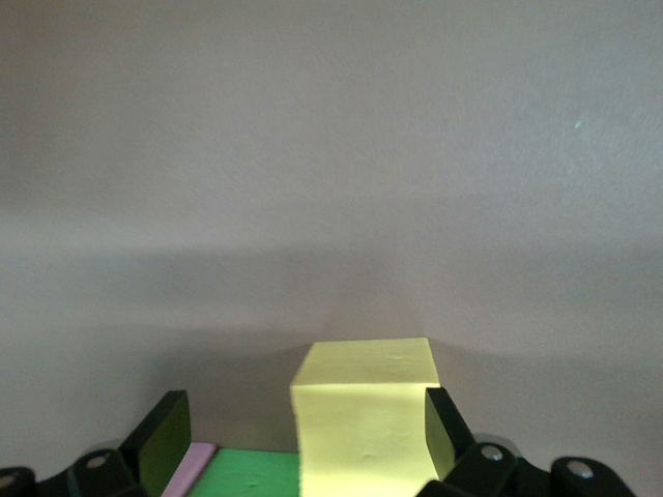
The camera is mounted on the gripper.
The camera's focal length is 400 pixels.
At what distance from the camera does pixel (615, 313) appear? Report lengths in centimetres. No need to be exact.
20 cm
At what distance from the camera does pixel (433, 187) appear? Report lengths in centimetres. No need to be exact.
21 cm
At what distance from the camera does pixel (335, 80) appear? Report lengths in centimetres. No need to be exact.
21 cm
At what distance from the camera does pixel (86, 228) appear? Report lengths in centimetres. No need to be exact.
23 cm
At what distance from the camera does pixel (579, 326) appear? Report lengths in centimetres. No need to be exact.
20 cm
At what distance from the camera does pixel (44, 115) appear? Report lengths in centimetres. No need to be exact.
23 cm
